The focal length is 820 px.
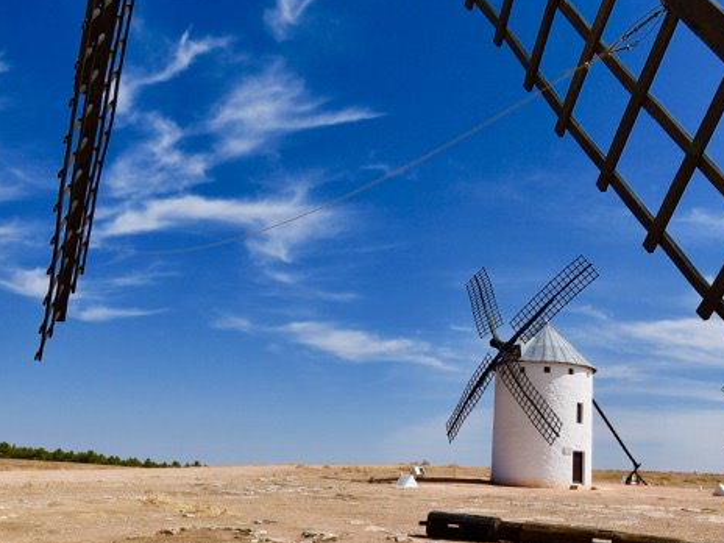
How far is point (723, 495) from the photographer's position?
78.6ft

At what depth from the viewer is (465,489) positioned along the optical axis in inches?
962

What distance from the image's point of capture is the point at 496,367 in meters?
29.1

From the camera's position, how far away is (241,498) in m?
19.4

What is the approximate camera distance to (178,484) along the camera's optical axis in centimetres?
2326

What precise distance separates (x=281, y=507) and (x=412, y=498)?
4.10 meters

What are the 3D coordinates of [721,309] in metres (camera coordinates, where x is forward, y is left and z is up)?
(4.05, -1.93, -0.21)

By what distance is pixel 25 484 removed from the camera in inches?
872

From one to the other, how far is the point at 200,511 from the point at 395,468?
19612mm

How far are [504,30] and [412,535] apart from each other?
9.88 meters

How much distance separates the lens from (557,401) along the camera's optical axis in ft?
91.8

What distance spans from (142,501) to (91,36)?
1171 centimetres

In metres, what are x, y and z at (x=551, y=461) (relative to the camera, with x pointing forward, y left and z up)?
(27.54, -6.70, -6.56)

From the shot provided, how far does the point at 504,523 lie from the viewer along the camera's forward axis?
13218 mm

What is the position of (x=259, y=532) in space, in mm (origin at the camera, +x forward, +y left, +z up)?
(13449, 1367, -4041)

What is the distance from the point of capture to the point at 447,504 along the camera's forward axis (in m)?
19.2
